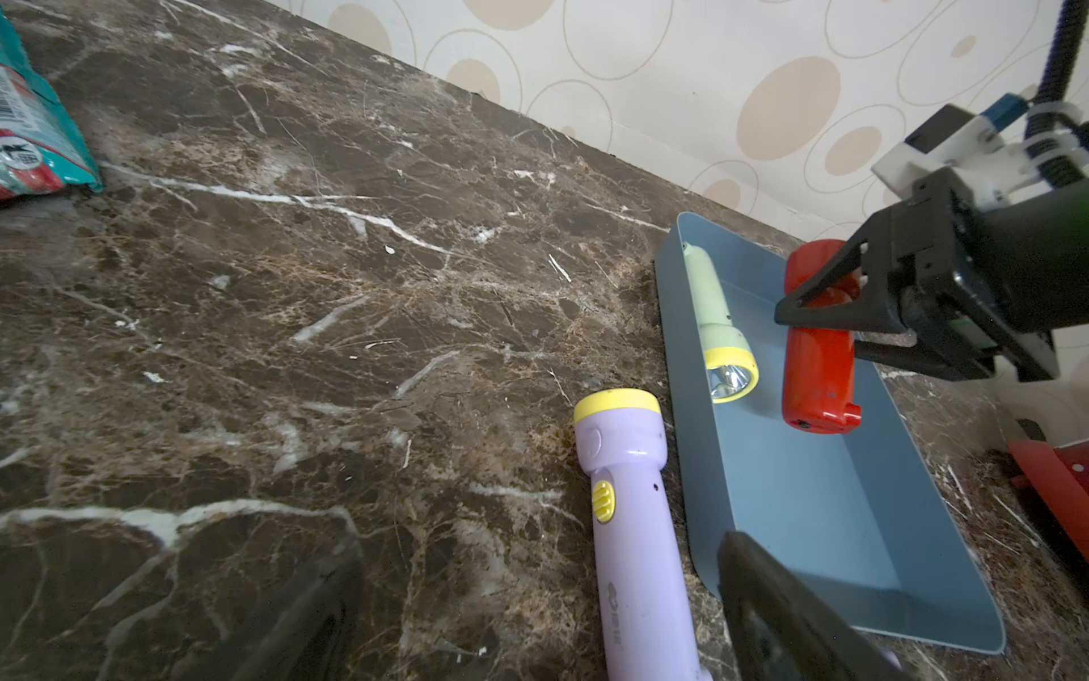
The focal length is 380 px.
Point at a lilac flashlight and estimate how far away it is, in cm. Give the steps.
Pixel: (618, 417)
Edge pixels: (595, 547), (674, 532)
Apparent size = sqrt((674 - 595)^2 + (547 - 532)^2) = 80 px
Physical size: about 3.5 cm
Distance from the camera = focal length * physical size / apparent size = 380 * 3.5 / 80 = 16.6 cm
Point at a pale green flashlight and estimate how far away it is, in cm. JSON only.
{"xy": [727, 353], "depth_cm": 24.1}
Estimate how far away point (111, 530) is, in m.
0.127
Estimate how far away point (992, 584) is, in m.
0.291
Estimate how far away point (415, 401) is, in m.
0.190
